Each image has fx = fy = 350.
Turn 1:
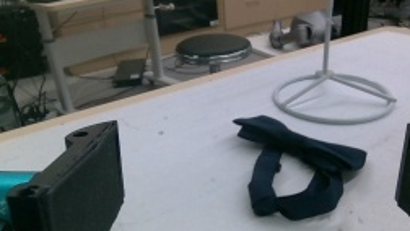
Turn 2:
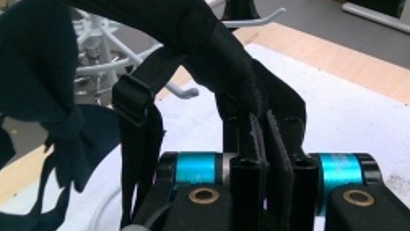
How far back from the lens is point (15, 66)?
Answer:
0.13m
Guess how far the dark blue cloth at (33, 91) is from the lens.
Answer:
0.14m
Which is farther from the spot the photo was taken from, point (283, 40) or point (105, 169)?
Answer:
point (283, 40)
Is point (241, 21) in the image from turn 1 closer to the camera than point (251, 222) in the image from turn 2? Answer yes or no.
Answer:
no
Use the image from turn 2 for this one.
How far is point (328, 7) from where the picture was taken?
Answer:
2.06m
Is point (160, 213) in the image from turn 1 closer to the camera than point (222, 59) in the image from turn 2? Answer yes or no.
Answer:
no
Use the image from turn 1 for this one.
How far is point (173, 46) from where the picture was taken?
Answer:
2.82m
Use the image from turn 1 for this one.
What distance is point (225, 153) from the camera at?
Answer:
0.32m
